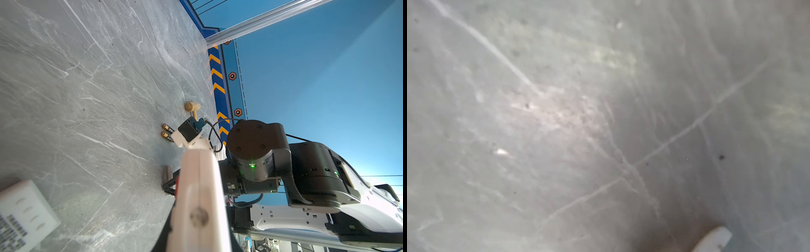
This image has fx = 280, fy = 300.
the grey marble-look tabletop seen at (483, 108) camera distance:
79 mm.
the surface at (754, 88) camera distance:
60 mm.
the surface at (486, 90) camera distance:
76 mm.
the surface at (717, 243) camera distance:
79 mm.
